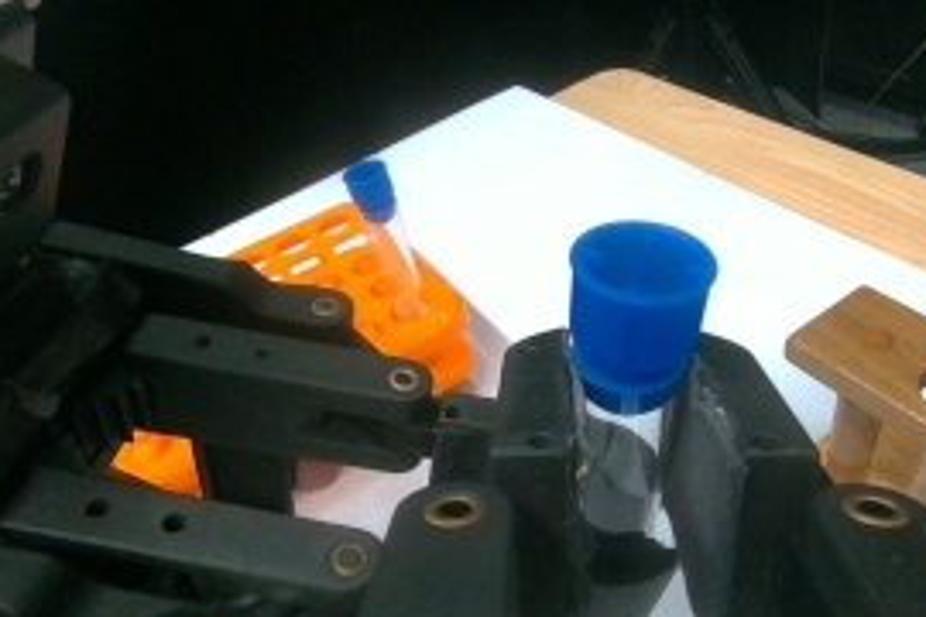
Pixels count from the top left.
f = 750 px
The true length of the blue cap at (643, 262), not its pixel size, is 1.9 cm.
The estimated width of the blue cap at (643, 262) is 1.2 cm.
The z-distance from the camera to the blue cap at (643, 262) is 7.3 cm.
